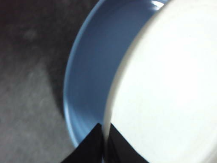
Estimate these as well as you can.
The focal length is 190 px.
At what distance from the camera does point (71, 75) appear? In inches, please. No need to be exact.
about 6 in
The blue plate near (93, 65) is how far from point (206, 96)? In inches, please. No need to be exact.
about 4 in
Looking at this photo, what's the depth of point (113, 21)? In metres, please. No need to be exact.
about 0.17 m
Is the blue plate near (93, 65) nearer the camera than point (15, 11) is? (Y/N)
N
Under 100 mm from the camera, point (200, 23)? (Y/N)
N
